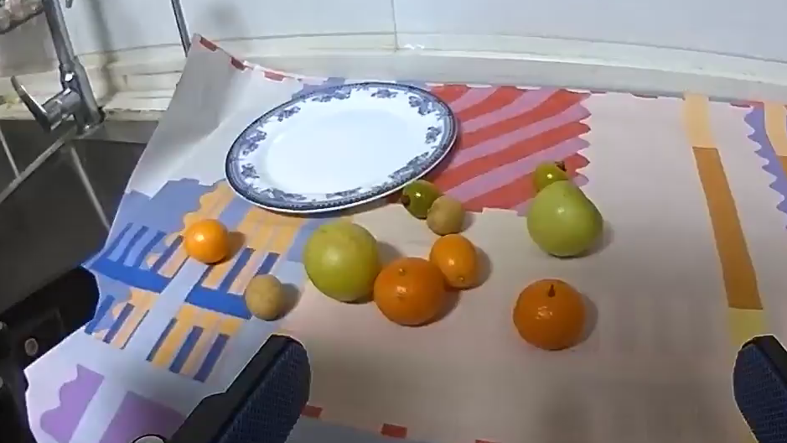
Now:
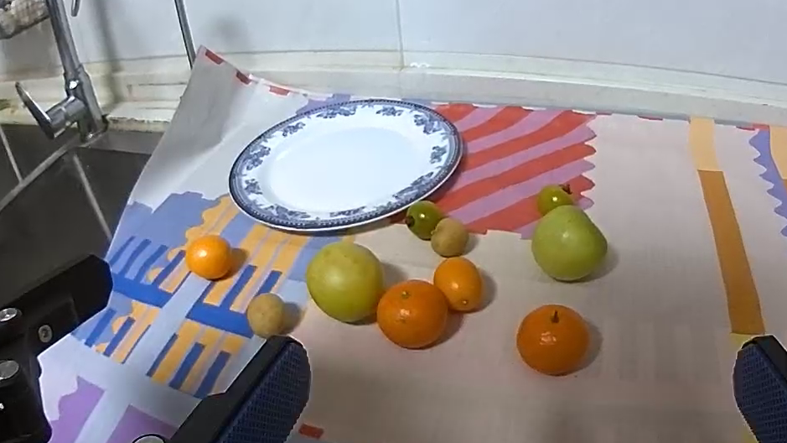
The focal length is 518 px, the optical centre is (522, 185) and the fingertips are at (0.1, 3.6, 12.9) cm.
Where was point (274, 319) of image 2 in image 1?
[272, 300]
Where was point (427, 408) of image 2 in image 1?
[425, 385]
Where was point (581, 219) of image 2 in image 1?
[576, 195]
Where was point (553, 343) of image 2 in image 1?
[550, 318]
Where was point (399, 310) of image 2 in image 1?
[396, 287]
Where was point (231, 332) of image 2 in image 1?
[230, 314]
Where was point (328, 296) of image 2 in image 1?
[325, 276]
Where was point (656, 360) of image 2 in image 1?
[653, 334]
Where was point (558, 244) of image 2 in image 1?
[554, 220]
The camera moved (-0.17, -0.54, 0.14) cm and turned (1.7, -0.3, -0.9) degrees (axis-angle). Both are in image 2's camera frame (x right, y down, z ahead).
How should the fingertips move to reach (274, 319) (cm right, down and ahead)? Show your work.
In image 1: (272, 300)
Lens distortion: too large to triangulate
Depth by eye ≈ 29.0 cm
Right of the camera ≈ -15.5 cm
Down from the camera ≈ 8.4 cm
From the fingertips = (right, down, depth) - fingertips = (-15.5, 8.4, 29.0) - (0.1, 3.6, 12.9) = (-15.6, 4.8, 16.1) cm
Between the fingers? no
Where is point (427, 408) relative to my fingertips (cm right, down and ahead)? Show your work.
In image 1: (425, 385)
Lens distortion: too large to triangulate
Depth by eye ≈ 26.2 cm
Right of the camera ≈ -5.2 cm
Down from the camera ≈ 12.2 cm
From the fingertips = (right, down, depth) - fingertips = (-5.2, 12.2, 26.2) - (0.1, 3.6, 12.9) = (-5.3, 8.6, 13.3) cm
Between the fingers? no
